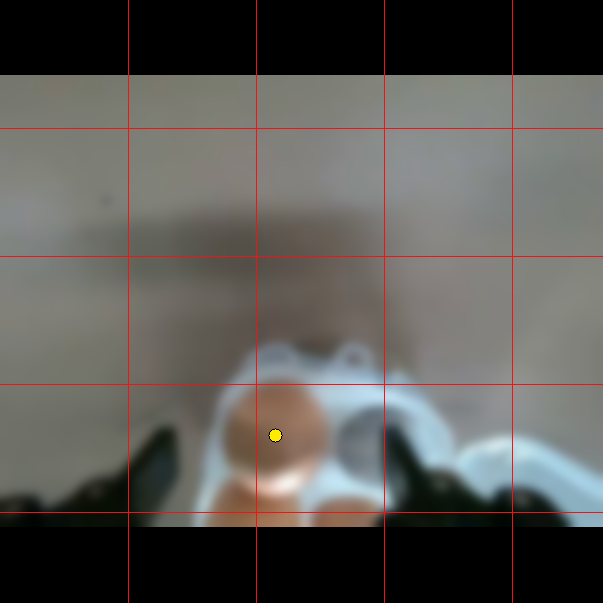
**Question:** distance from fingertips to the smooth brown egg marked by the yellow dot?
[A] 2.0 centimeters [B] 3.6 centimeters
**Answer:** A

